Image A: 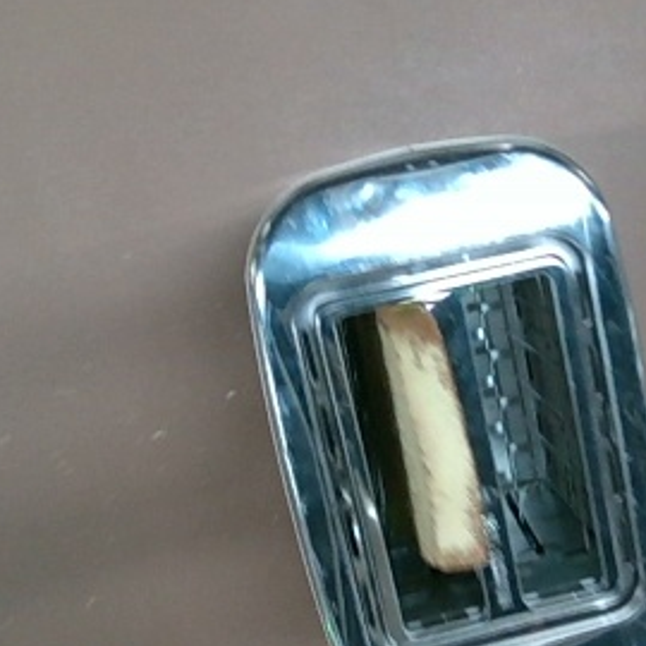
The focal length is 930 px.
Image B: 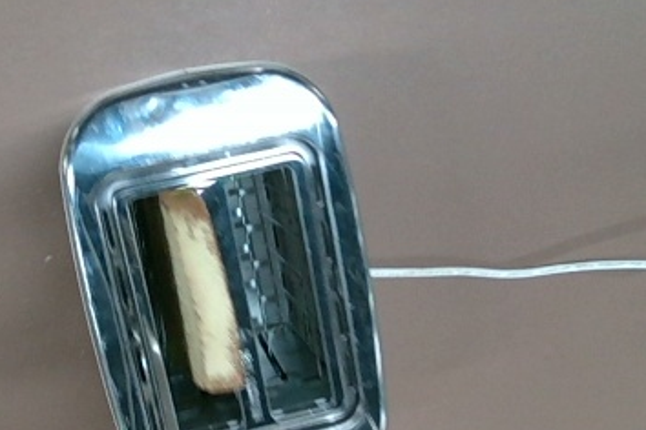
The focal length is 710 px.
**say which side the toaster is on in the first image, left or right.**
Right.

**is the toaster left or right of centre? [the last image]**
Left.

